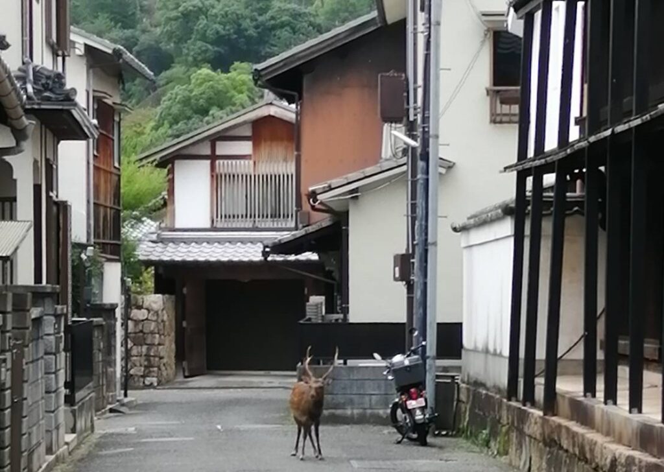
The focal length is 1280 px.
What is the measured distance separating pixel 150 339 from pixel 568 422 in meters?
24.5

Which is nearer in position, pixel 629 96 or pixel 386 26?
pixel 629 96

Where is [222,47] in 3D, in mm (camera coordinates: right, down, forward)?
(-5767, -9942, 67812)

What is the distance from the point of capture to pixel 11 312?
1235cm

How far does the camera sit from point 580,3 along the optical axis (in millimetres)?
15227

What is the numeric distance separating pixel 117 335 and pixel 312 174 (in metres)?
6.15

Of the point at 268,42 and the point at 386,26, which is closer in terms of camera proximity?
the point at 386,26

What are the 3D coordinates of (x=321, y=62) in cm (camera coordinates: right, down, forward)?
(-26, -415, 3075)

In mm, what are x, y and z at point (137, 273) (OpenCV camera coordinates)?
(-5834, 1116, 38469)

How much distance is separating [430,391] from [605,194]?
5882mm

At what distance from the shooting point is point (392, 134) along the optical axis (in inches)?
956

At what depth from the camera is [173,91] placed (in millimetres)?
58500

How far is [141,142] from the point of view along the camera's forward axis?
55188mm

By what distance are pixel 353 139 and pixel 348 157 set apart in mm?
458

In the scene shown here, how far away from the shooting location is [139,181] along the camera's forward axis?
1531 inches

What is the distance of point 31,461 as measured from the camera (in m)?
13.6

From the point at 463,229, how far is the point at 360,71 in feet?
37.6

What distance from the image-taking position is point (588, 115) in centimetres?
1230

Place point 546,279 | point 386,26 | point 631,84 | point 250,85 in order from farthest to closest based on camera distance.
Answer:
1. point 250,85
2. point 386,26
3. point 546,279
4. point 631,84

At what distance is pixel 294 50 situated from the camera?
30047 millimetres

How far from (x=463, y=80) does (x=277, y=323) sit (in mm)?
17043

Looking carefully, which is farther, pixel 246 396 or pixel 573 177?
pixel 246 396

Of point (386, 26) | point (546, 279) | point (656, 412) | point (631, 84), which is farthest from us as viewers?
point (386, 26)
